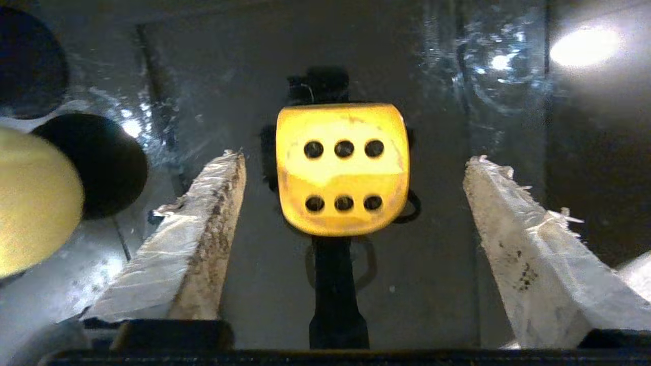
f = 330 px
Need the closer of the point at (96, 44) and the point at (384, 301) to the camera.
The point at (96, 44).
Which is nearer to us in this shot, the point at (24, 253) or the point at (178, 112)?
The point at (24, 253).
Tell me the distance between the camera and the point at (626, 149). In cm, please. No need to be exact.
About 17 centimeters.
